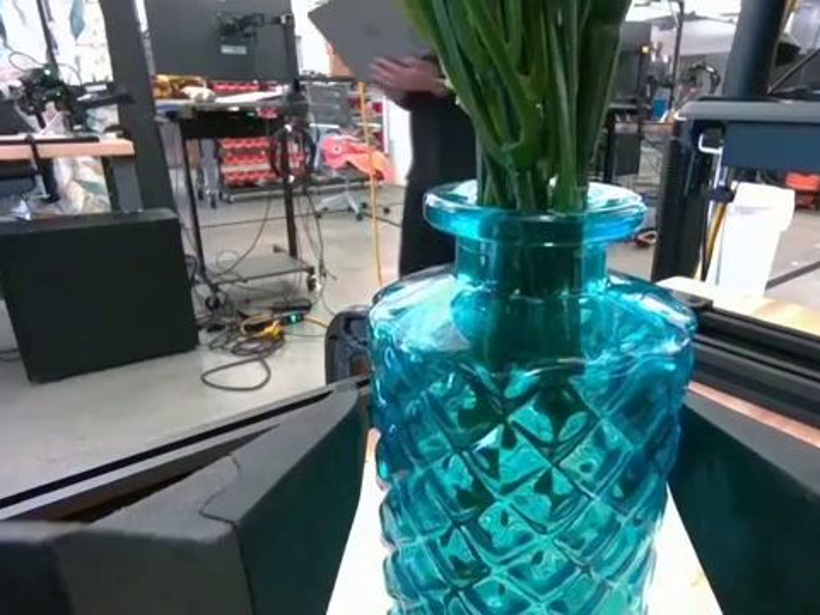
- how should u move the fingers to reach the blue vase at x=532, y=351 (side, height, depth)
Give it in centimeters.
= right: 0.0, up: 2.3, back: 2.3
